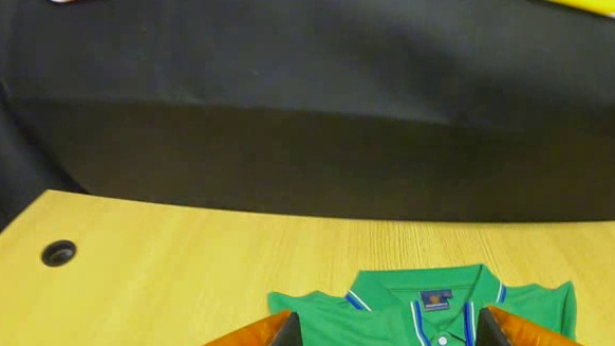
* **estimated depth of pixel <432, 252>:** 373 millimetres.
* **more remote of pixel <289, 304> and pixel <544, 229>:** Pixel <544, 229>.
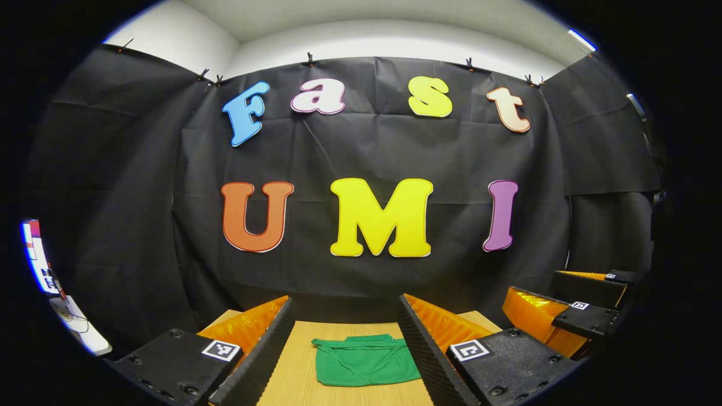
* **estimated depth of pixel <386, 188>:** 566 millimetres.
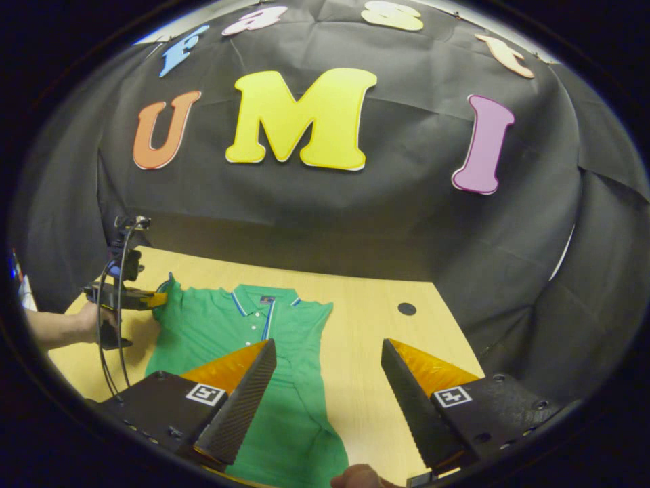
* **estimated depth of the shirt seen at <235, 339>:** 376 millimetres.
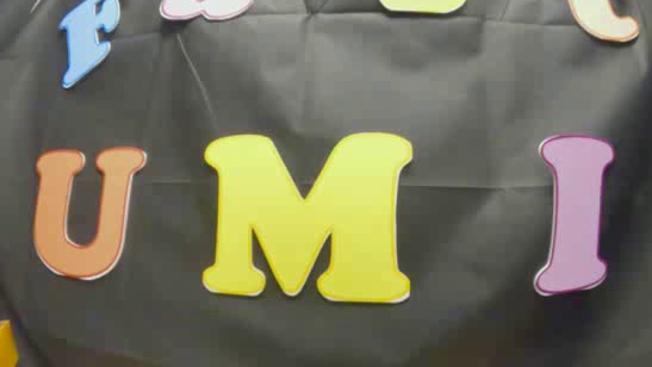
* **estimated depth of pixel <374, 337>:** 571 millimetres.
